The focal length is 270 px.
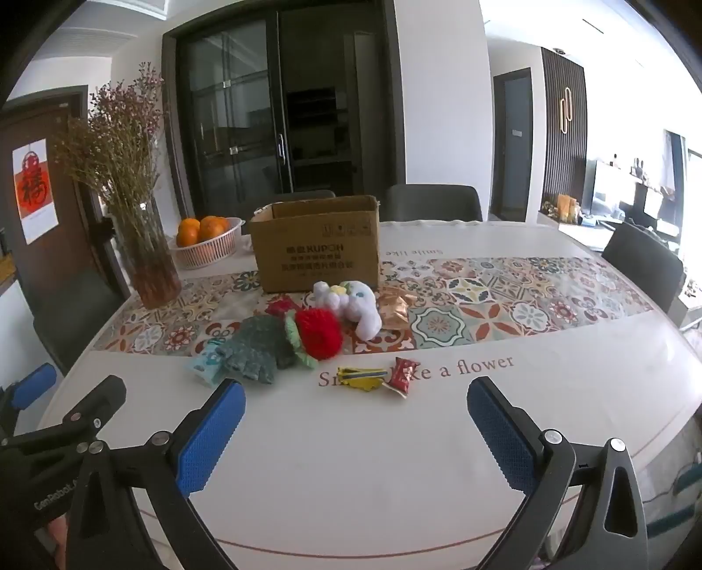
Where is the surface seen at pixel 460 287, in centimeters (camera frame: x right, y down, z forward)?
(20.9, -2.8, 50.9)

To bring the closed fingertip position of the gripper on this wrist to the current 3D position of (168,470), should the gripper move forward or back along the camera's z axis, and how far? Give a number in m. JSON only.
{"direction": "back", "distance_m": 0.080}

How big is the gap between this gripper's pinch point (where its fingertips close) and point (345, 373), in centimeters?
19.6

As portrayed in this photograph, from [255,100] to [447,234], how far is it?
1.53 meters

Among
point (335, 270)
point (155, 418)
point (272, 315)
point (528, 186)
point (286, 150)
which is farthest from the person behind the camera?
point (528, 186)

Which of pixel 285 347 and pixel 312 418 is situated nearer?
pixel 312 418

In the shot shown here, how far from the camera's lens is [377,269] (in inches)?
19.31

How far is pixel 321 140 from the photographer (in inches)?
62.79

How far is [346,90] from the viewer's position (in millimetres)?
1387

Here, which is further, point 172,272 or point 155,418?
point 172,272

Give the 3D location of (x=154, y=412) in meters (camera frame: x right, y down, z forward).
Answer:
(-0.291, 0.161, 0.289)

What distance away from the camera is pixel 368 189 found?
70.58 inches

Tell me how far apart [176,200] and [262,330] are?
1779 mm

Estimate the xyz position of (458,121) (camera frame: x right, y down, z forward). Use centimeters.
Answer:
(64.1, -112.2, 131.2)

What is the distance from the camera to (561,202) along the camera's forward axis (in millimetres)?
2001

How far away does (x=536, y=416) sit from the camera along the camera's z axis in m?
0.26

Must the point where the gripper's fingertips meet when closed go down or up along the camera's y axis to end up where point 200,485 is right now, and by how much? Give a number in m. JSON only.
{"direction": "down", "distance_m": 0.022}

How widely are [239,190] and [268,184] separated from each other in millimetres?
225

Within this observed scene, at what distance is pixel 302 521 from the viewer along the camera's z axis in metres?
0.19

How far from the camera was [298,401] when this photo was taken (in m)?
0.32

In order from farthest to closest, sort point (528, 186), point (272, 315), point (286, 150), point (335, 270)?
point (528, 186) → point (286, 150) → point (335, 270) → point (272, 315)

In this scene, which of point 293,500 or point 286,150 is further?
point 286,150

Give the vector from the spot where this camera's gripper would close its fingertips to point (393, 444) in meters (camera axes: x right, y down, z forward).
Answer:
(0.041, 0.117, 0.133)

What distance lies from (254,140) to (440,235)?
1439 mm

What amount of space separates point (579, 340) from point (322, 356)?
435 mm

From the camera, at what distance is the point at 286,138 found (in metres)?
1.46

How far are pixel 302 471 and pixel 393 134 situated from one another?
5.623ft
